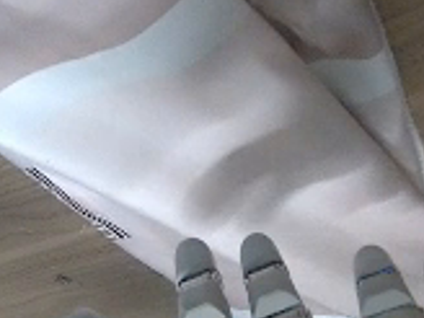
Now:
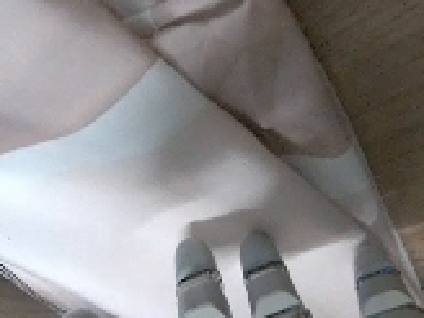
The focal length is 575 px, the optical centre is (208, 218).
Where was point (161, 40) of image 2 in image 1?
out of view
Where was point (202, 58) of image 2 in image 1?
out of view
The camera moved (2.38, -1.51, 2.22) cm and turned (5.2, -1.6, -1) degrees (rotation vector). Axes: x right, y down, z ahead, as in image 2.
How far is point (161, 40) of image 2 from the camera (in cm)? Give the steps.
Match in image 1: out of view, so can't triangulate
Depth by eye ≈ 17.8 cm
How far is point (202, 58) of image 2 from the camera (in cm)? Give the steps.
Match in image 1: out of view, so can't triangulate
Depth by eye ≈ 17.5 cm
